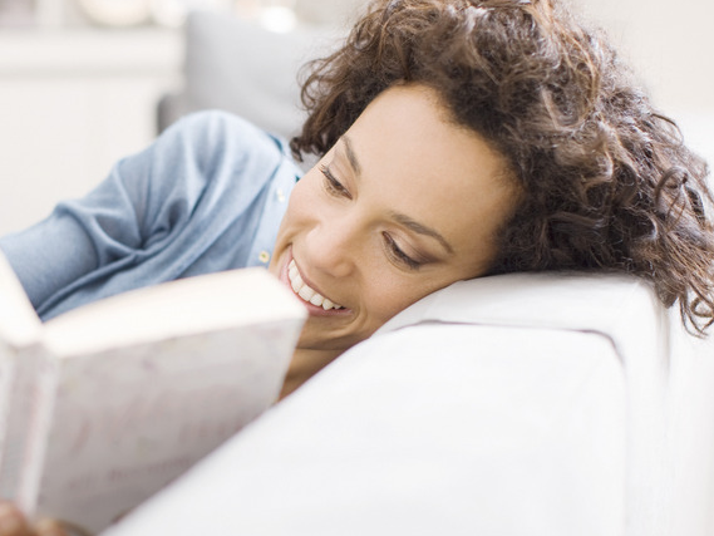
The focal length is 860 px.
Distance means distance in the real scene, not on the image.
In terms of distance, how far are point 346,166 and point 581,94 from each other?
0.24 metres

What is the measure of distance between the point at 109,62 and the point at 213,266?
189 centimetres

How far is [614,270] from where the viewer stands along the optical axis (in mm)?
831

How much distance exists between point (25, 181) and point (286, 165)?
1861mm

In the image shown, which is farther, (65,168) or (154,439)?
(65,168)

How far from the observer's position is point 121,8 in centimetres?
282

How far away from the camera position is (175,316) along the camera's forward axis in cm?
43

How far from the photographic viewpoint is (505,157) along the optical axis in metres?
0.83

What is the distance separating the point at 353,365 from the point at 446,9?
1.62 feet

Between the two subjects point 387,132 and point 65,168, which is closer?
point 387,132

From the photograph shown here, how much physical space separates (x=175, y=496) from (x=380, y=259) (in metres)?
0.47

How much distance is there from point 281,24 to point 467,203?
1991mm

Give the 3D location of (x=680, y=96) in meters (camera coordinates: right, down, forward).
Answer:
(0.75, -0.40, 2.05)

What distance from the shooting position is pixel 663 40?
6.77 ft

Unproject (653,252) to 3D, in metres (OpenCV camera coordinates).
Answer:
(0.28, -0.01, 0.82)

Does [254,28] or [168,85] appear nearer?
[254,28]

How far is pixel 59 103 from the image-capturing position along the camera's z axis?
2.76 m

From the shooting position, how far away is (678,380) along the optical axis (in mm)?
778

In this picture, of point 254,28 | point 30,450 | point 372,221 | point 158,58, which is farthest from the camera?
point 158,58

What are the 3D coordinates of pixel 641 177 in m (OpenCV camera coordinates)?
(0.28, -0.09, 0.86)

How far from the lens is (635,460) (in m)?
0.60

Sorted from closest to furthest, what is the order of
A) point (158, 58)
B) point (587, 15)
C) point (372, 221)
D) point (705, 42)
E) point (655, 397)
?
point (655, 397) < point (372, 221) < point (587, 15) < point (705, 42) < point (158, 58)

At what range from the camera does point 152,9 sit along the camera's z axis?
2.88 metres
